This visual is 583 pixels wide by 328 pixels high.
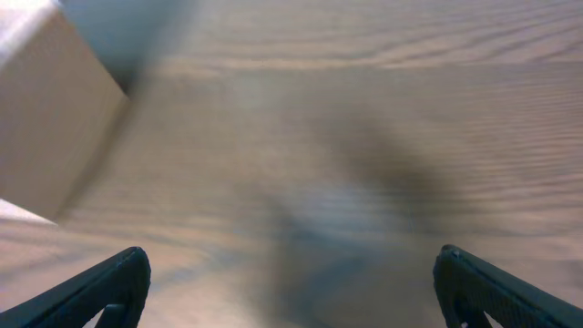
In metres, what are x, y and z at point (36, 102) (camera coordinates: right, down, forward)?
(-0.171, -0.041, 0.199)

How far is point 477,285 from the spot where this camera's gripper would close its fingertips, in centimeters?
5.2

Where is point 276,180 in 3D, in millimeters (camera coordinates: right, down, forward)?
(-10, 14, 231)

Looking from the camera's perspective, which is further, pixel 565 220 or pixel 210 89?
pixel 210 89

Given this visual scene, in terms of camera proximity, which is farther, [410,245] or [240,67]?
[240,67]

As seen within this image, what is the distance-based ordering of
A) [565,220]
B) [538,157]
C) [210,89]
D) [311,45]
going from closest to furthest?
[565,220], [538,157], [210,89], [311,45]

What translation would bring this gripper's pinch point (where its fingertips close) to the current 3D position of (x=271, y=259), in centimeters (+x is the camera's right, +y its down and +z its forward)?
(-1.2, 3.0, 10.5)

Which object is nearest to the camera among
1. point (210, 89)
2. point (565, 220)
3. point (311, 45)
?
point (565, 220)

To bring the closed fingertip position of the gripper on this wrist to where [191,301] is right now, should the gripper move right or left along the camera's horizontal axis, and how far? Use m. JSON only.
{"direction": "left", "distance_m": 0.063}

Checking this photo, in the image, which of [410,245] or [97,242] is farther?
[97,242]

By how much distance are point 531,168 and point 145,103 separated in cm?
33.4

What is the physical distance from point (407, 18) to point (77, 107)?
0.330m

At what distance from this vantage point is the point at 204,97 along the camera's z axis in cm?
28.5

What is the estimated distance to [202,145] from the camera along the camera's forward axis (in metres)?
0.255

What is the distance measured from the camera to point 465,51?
0.939 ft

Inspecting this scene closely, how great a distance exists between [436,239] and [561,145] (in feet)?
0.427

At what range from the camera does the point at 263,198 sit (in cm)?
22.4

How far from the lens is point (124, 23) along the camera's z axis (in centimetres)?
36.4

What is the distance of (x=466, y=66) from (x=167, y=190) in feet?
0.954

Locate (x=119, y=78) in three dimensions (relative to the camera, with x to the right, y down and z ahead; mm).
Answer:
(-179, -89, 310)

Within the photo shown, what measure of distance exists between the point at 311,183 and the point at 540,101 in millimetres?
208

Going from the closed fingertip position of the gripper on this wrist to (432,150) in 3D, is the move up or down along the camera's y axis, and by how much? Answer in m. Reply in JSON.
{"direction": "up", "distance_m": 0.044}

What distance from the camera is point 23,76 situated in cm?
19.0

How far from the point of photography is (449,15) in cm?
31.6

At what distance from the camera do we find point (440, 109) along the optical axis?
0.252 m

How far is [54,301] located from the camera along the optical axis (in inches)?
2.42

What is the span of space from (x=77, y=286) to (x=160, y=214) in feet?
0.542
